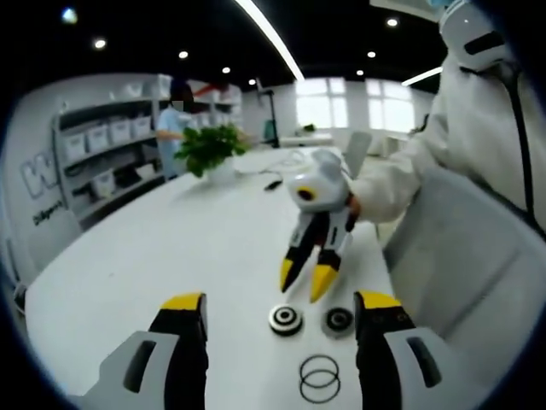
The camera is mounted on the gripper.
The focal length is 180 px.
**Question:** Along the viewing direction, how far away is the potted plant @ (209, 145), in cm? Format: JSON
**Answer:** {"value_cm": 69.9}

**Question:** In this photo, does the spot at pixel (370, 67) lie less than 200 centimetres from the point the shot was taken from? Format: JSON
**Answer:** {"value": false}

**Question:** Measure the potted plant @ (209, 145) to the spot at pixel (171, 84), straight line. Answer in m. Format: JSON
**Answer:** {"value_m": 3.080}

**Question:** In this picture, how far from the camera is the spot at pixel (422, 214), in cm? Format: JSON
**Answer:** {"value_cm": 24.1}

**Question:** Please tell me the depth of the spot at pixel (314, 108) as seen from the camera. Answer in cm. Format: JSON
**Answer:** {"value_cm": 427.0}

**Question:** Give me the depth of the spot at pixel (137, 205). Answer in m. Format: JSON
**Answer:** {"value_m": 0.756}

